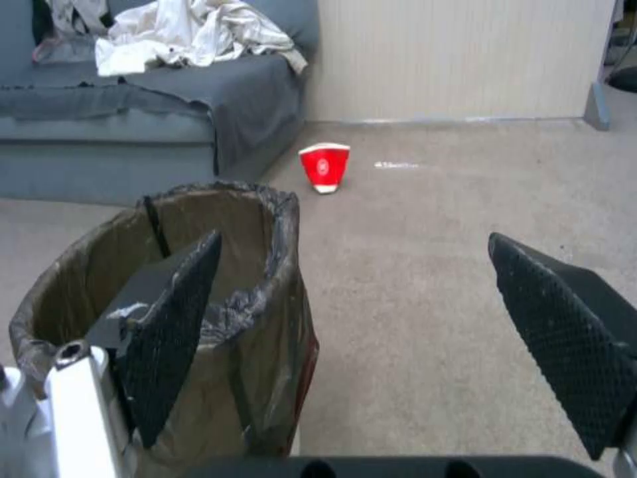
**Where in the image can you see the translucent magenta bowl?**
not visible

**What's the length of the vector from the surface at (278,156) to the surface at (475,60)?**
approximately 0.829 meters

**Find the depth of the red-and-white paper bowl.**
approximately 0.970 meters

